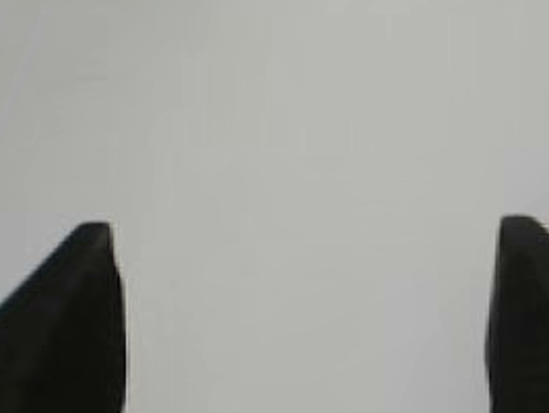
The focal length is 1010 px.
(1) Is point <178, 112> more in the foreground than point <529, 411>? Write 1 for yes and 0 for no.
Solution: 0
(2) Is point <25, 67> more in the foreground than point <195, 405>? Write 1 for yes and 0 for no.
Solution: 0
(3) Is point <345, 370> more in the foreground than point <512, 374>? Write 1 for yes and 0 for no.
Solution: 0
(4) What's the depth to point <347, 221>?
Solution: 37.2cm.
